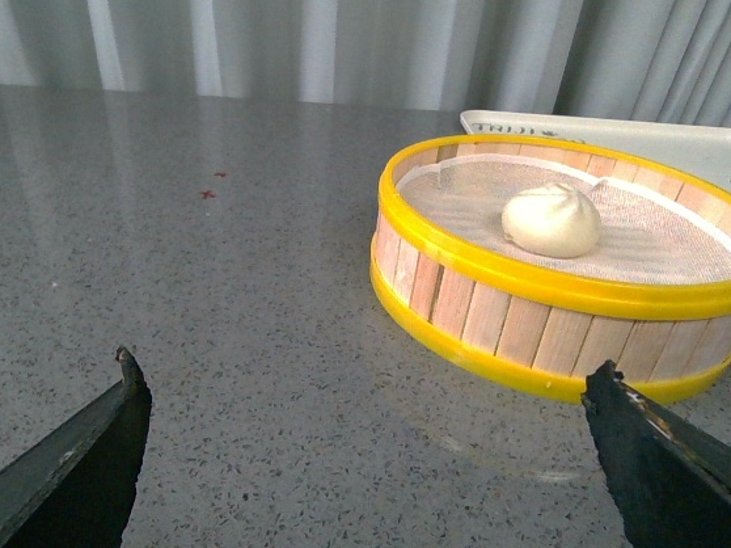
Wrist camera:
Input: Is the cream-white bun located at (x=550, y=220) positioned less than 50 centimeters from the arm's fingertips?
Output: Yes
Input: In this picture, the steamer basket located at (x=531, y=328) is left of the gripper or right?
Output: right
Input: how much further forward from the fingertips to the steamer basket located at (x=531, y=328)
Measure in centimeters. Just the number.
Output: 12.1
